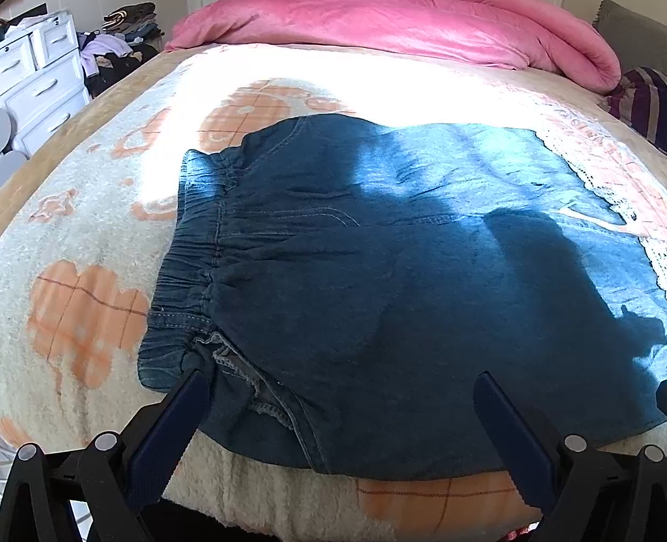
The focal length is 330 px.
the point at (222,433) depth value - 140mm
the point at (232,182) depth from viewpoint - 256mm
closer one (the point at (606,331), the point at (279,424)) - the point at (279,424)
